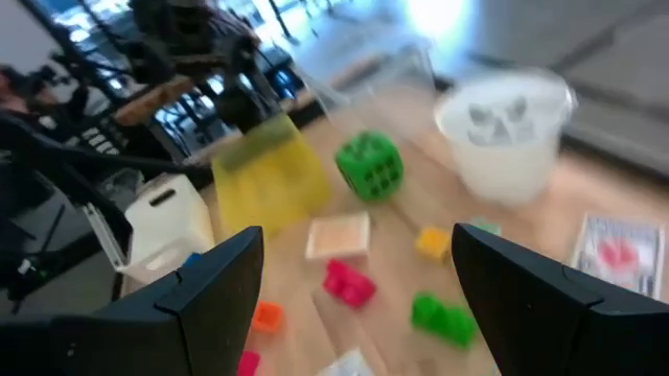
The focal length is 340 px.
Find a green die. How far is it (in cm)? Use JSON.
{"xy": [368, 160], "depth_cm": 48.9}
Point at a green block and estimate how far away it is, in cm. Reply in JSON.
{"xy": [442, 320], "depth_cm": 34.0}
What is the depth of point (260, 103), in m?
0.755
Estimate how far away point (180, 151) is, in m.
1.800
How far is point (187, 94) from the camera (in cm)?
169.1
